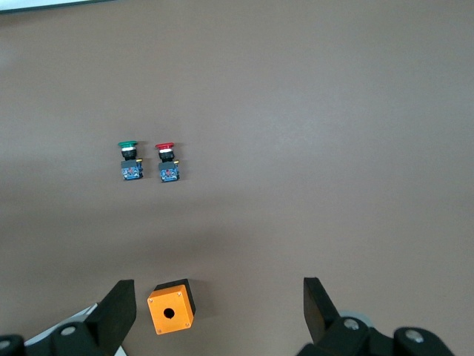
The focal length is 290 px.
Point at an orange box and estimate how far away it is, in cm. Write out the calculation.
Pixel: (172, 307)
Edges: (166, 283), (177, 330)
Apparent size = √((177 - 166)² + (330 - 283)²) = 48 px
True size ≈ 9.6 cm
Distance = focal length · true size / apparent size = 290 · 9.6 / 48 = 58.0 cm
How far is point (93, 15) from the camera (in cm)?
58.9
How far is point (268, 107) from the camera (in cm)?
59.5
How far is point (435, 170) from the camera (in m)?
0.597
